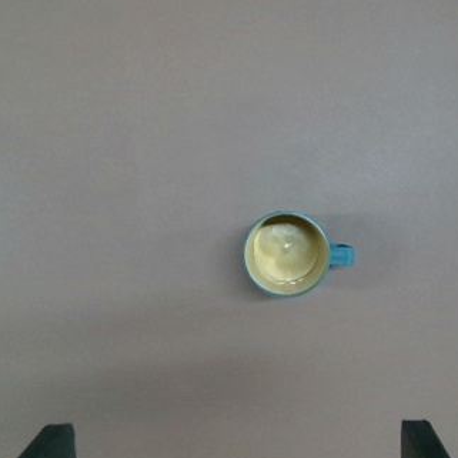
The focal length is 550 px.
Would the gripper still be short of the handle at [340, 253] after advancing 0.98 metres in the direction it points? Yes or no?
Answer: no
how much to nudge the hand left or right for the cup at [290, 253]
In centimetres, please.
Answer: 3 centimetres to the right
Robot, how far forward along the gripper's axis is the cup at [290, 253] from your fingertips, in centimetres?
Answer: 45 centimetres
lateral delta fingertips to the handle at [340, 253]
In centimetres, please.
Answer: 8 centimetres to the right
